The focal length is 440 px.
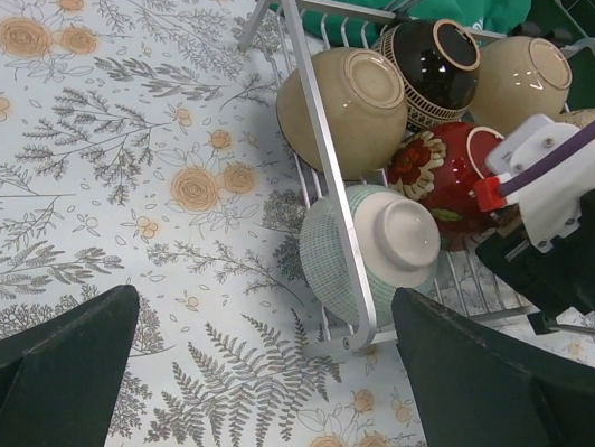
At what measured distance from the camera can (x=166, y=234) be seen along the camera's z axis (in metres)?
0.333

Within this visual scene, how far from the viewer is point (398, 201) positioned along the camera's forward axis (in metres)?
0.303

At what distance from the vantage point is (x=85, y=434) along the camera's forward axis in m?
0.104

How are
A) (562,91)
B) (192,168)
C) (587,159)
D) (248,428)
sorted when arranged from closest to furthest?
(587,159) → (248,428) → (192,168) → (562,91)

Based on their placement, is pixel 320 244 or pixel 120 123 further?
pixel 120 123

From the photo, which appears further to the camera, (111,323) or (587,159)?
(587,159)

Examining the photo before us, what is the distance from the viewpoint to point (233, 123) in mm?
396

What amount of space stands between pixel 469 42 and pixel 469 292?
0.770 feet

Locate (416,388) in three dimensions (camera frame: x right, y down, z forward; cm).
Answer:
(3.5, 4.9, 13.0)

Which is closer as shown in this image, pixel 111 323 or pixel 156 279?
pixel 111 323

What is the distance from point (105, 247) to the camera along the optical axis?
1.019 feet

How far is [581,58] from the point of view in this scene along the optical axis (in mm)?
561

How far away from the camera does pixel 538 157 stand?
256 mm

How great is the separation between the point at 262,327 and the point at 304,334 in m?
0.037

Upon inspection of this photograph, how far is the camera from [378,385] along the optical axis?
1.198ft

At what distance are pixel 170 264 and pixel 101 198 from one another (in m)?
0.072

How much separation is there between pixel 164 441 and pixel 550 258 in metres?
0.281

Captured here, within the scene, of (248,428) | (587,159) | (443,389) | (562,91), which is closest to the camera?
(443,389)

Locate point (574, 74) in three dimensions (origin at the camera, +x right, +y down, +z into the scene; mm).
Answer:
(346, -186, 577)

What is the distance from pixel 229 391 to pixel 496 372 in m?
0.260

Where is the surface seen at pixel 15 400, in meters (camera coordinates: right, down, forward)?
(-0.051, 0.032, 0.075)

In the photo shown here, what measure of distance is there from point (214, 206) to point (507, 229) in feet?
0.716

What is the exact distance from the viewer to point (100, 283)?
30.0 centimetres
